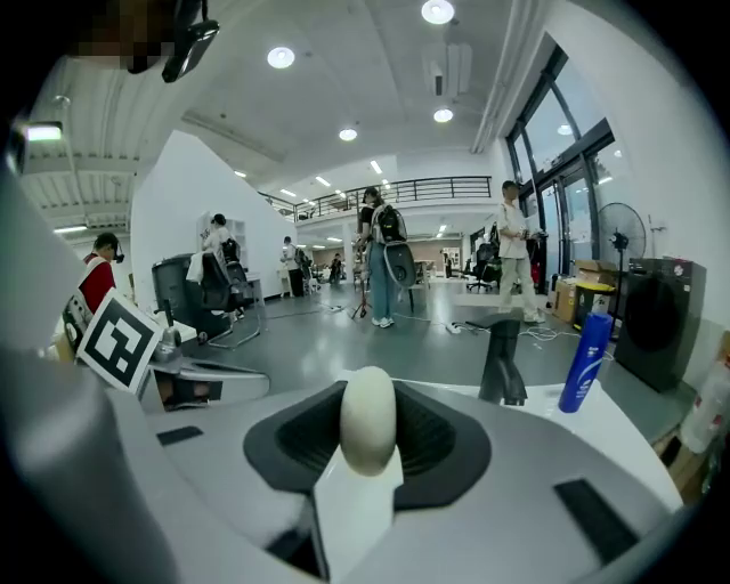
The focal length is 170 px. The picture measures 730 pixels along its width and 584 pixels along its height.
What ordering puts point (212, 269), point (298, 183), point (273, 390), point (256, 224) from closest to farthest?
1. point (273, 390)
2. point (212, 269)
3. point (256, 224)
4. point (298, 183)

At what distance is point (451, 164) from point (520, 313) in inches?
221.82

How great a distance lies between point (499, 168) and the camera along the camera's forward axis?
12.251 feet

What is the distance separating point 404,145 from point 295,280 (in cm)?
599.6

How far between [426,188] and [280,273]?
5.481 metres

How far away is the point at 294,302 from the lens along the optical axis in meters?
3.566

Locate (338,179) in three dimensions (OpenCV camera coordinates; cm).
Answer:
(-144.8, -540.8, 704.7)

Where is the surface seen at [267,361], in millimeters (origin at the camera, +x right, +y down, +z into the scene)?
(-894, 576, 1325)

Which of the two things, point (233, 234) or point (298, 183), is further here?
point (298, 183)

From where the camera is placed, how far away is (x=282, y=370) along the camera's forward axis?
121.2 cm

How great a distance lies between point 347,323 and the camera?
2217 millimetres

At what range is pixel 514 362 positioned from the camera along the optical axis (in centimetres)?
106.5

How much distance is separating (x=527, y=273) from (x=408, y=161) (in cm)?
605.0

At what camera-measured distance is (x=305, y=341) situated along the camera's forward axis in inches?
67.65

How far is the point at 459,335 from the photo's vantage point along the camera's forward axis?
1627mm

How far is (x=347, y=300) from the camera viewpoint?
3489 millimetres

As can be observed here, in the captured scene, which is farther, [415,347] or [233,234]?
[233,234]

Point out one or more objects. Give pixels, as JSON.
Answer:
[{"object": "soap", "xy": [368, 420]}]
